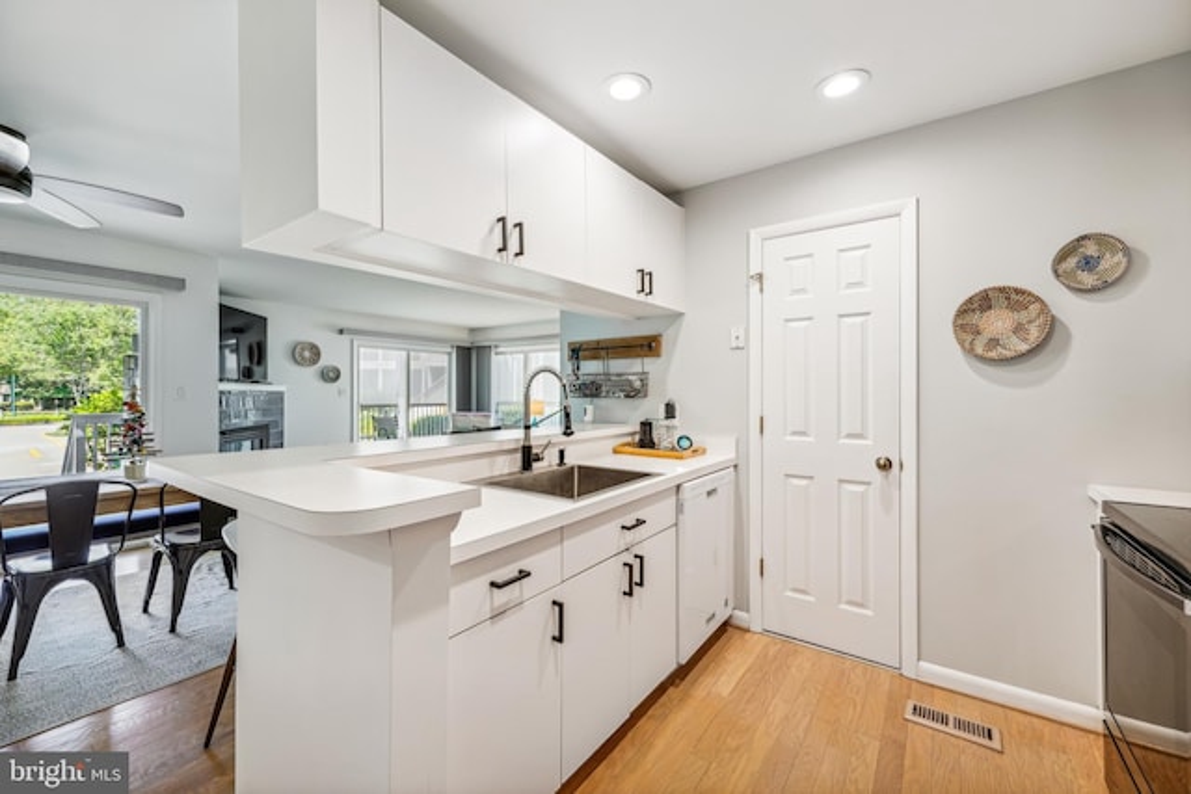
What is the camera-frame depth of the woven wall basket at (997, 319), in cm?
185.9
